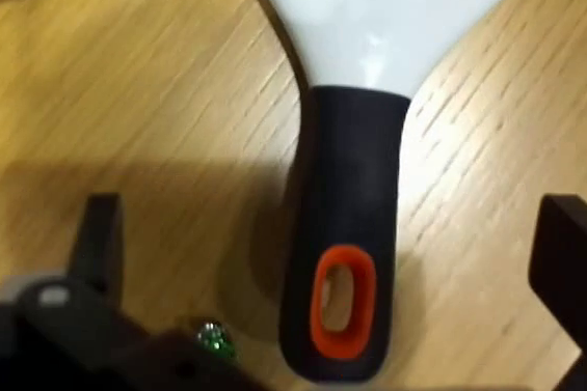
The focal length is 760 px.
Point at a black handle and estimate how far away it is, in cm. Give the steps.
Location: (349, 176)
Endpoints: (330, 381), (357, 88)
Size in the image = √((357 - 330)² + (381 - 88)²) = 294 px
Real size ≈ 10.0 cm
Depth = focal length · real size / size in the image = 760 · 10.0 / 294 = 25.9 cm
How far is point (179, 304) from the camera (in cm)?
29.5
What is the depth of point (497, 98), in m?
0.293
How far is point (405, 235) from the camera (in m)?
0.294
